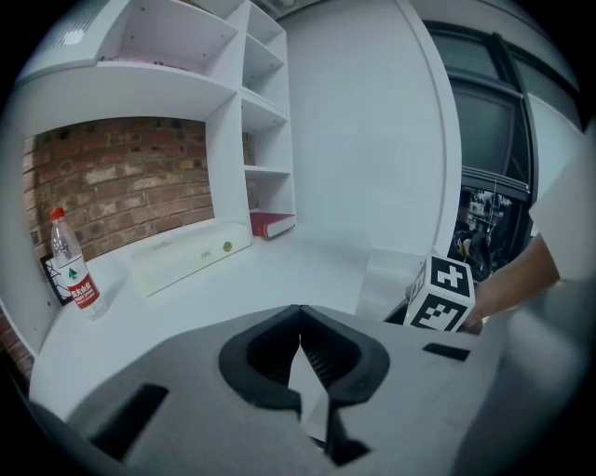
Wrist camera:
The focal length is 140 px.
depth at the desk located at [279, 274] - 29.4 cm.
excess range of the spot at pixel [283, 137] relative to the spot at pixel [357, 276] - 28.6 cm.
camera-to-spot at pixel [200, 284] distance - 25.9 cm.
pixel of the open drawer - Not found.
